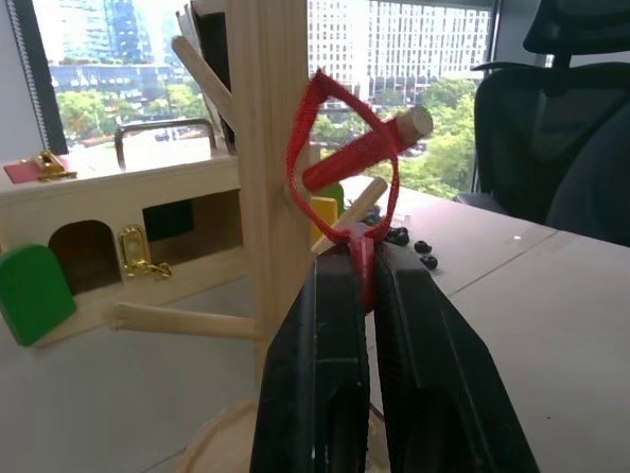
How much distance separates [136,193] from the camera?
369 mm

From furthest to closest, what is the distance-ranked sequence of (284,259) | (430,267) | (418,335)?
(430,267)
(284,259)
(418,335)

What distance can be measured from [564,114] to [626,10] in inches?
9.38

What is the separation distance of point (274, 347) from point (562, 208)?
98.1cm

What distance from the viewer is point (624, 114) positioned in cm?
82.8

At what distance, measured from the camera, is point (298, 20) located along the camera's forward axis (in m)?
0.146

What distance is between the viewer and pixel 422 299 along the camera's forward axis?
2.79 inches

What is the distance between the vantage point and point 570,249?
52.5 cm

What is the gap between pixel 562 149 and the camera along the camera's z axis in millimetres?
897

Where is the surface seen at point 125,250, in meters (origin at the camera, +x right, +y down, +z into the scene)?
(-0.171, 0.013, 0.380)

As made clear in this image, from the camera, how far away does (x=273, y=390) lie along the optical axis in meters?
0.062

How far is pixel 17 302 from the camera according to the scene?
0.329m

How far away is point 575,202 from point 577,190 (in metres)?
0.025

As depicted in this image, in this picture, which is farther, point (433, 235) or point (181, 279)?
point (433, 235)

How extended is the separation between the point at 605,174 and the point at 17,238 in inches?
38.67

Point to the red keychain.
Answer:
[334, 151]

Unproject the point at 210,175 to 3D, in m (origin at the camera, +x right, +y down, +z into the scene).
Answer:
(-0.100, -0.058, 0.402)

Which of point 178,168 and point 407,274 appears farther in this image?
point 178,168
